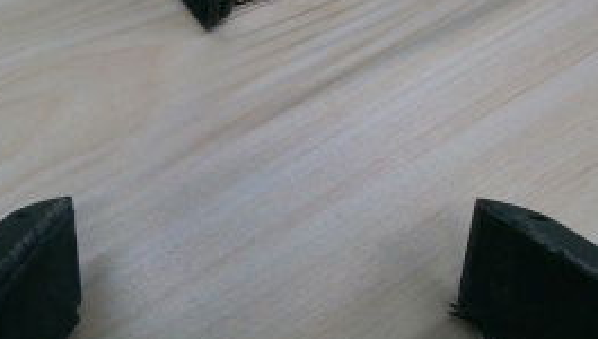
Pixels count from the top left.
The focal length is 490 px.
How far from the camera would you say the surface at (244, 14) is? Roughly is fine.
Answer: The surface at (244, 14) sits about 207 millimetres away.
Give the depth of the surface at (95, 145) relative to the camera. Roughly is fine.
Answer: Roughly 163 millimetres.
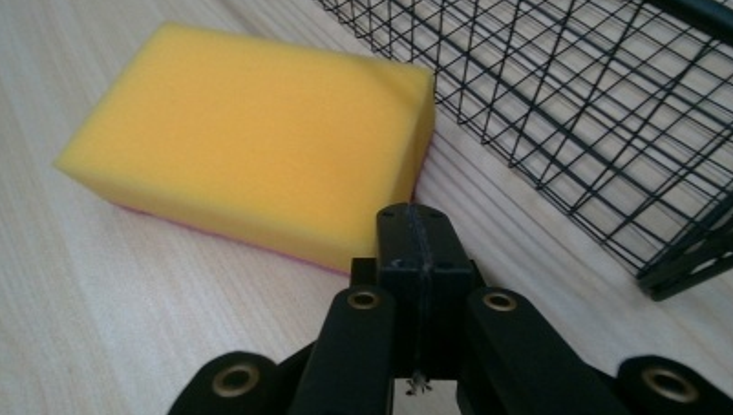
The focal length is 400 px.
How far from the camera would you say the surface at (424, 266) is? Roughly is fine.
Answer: The surface at (424, 266) sits about 73 millimetres away.
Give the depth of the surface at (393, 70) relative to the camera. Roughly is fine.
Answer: Roughly 137 millimetres.
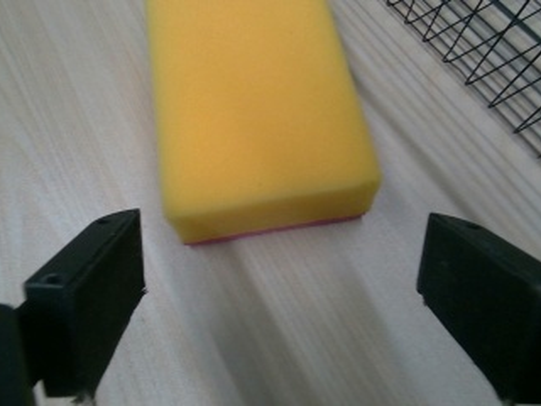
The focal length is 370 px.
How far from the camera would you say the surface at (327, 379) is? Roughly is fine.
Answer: The surface at (327, 379) sits about 122 millimetres away.
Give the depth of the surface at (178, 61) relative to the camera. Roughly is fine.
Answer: Roughly 135 millimetres.
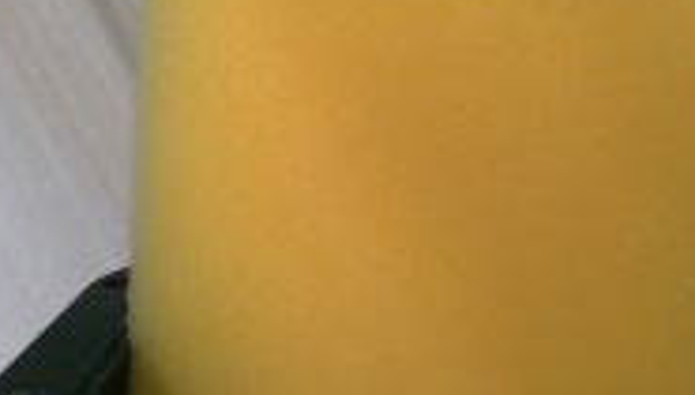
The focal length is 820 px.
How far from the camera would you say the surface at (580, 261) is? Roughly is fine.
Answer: The surface at (580, 261) sits about 68 millimetres away.
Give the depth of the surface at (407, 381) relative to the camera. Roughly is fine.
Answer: Roughly 69 millimetres.
